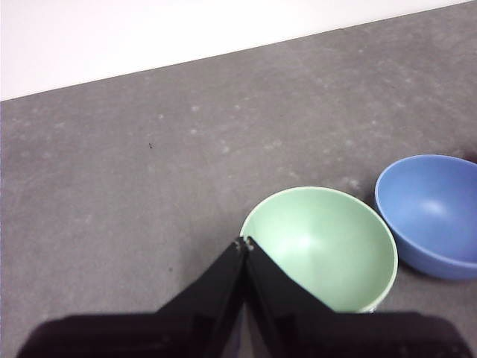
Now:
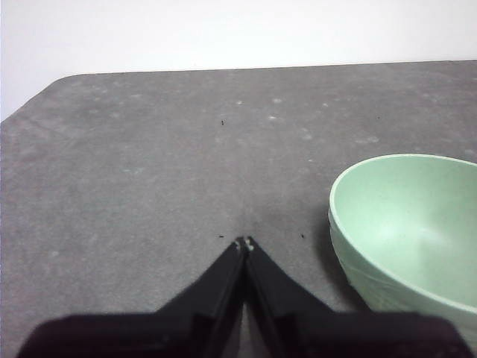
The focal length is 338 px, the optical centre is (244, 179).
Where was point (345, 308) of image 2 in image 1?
hidden
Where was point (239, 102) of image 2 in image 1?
[161, 116]
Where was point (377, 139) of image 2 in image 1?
[281, 142]
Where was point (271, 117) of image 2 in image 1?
[193, 131]
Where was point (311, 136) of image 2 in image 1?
[228, 149]
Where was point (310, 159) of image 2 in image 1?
[230, 176]
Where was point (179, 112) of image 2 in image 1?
[108, 140]
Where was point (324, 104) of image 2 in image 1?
[236, 105]
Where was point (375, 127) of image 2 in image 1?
[279, 127]
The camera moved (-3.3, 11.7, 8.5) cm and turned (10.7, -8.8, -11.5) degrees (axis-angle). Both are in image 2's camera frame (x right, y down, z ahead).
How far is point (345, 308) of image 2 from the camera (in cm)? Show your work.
Same point in image 1: hidden, so can't triangulate
Estimated depth ≈ 24.3 cm
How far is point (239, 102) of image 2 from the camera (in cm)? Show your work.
Same point in image 1: (161, 116)
Lens distortion: small
Corrected for the turn = (161, 116) rotated by (-10.7, 8.8, 11.5) degrees = (223, 171)
Parallax in y = 171 - 102 = 69 px
Pixels from centre = 171 - 179 = -8 px
Depth = (focal length * move down - pixels from centre * move ahead) / parallax = (338 * 11.7 - (-8) * 8.5) / 69 = (3954.6 - (-68)) / 69 = 4022.6 / 69 = 58.3 cm
